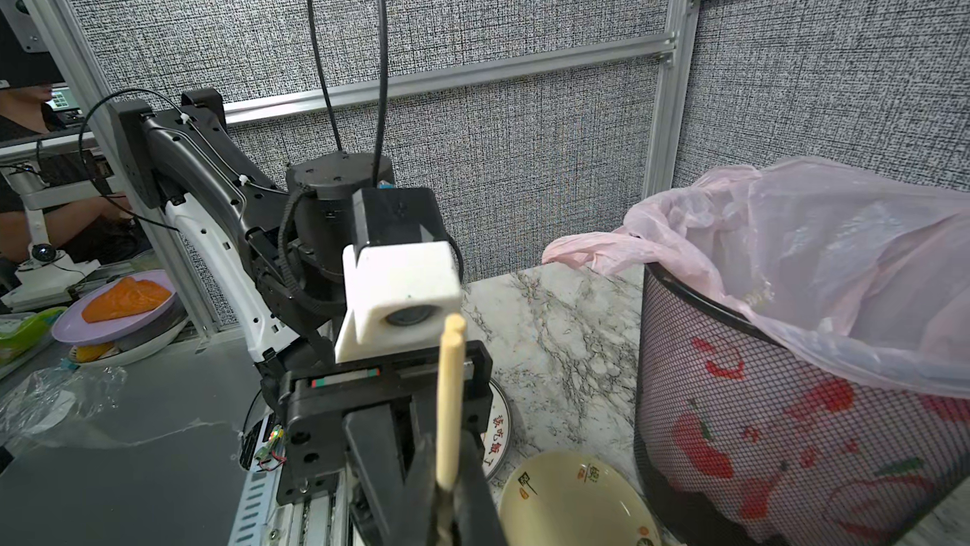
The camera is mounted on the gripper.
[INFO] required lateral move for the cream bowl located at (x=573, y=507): right
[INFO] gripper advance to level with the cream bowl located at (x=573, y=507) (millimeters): 169
